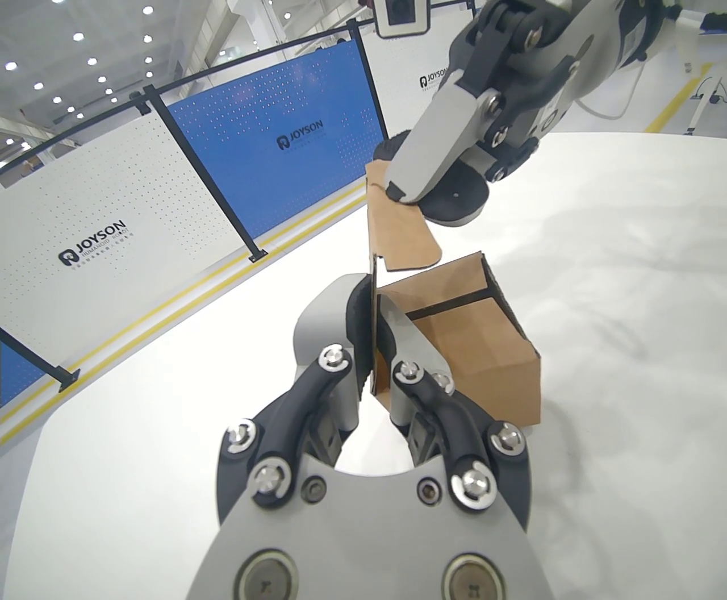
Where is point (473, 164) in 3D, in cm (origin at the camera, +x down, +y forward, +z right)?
(-6.7, 13.2, 5.0)

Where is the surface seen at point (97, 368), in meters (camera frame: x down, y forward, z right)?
(0.430, 1.625, -1.735)

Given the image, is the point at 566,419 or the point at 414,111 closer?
the point at 566,419

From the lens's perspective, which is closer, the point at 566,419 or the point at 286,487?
the point at 286,487

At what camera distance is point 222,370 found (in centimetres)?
31.2

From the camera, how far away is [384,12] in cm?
14.9

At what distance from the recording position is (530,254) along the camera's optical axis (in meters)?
0.29

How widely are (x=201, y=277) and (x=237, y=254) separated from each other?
1.041 ft

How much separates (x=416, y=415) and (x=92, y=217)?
7.304ft

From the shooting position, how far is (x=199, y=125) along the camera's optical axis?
1.64 m

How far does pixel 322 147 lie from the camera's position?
2.15 m

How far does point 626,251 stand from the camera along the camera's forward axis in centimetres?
25.0

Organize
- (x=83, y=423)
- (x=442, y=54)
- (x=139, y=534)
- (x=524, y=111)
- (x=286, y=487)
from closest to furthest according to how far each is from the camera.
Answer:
(x=286, y=487) < (x=524, y=111) < (x=139, y=534) < (x=83, y=423) < (x=442, y=54)

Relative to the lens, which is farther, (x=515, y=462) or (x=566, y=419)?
(x=566, y=419)

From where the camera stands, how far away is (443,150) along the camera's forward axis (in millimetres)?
108

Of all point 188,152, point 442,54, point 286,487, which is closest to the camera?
point 286,487

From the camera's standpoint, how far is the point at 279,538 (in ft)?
0.17

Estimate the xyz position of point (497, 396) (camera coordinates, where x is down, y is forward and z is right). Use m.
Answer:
(0.051, 0.141, 0.066)

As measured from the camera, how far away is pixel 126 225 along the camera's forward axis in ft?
5.26

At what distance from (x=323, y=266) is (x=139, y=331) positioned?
2.09 metres

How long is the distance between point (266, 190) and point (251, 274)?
653 mm

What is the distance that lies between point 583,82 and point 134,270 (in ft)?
7.64

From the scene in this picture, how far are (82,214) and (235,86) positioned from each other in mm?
1201
